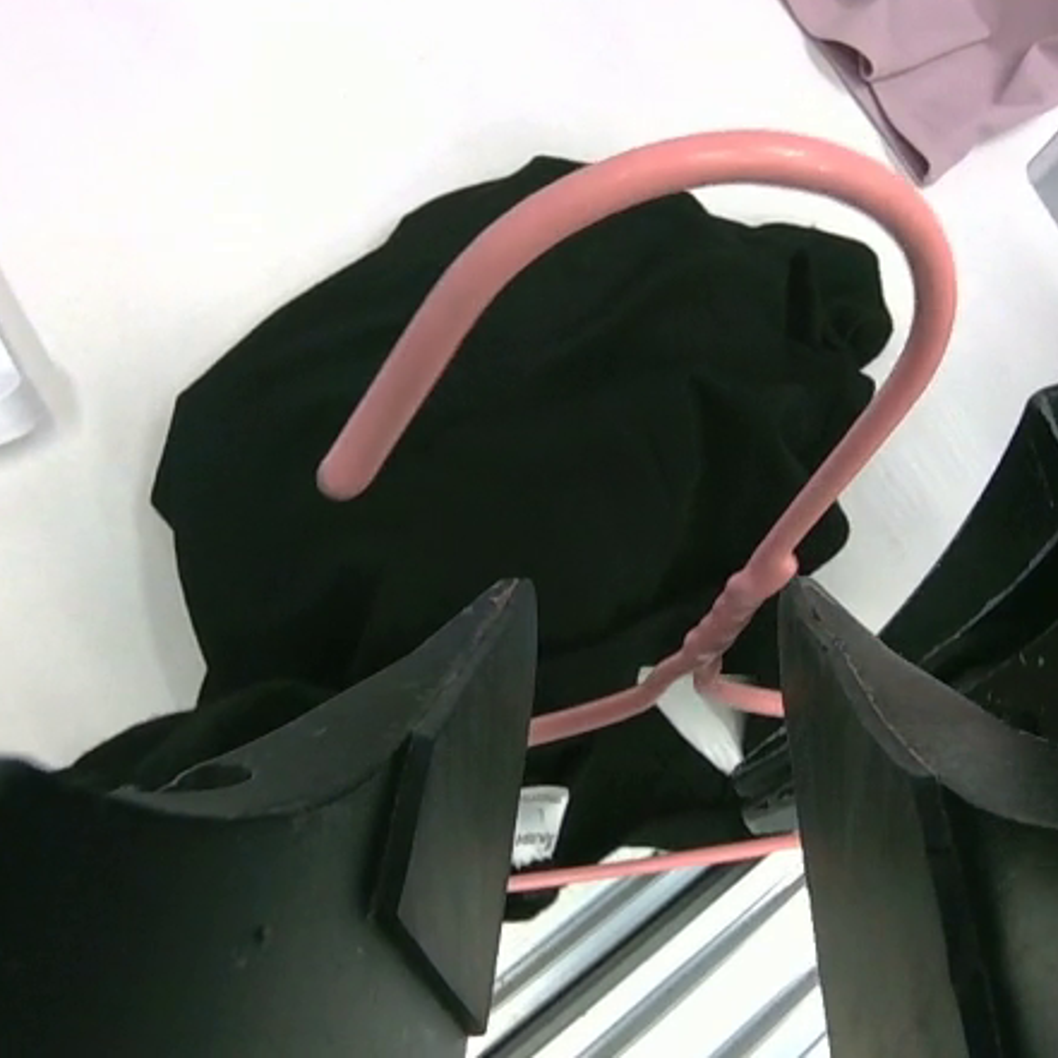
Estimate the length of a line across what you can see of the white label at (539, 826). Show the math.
Real span ≈ 2.2 cm
Edges: (535, 862), (545, 786)
Span in the image = sqrt((545 - 535)^2 + (862 - 786)^2) = 77 px
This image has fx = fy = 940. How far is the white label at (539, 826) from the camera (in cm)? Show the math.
Distance from the camera = focal length * real span / span in the image = 940 * 2.2 / 77 = 26.9 cm
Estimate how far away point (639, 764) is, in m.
0.331
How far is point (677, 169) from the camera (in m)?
0.075
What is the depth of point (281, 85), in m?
0.359
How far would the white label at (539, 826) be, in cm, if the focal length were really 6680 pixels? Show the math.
Distance from the camera = focal length * real span / span in the image = 6680 * 2.2 / 77 = 190.9 cm
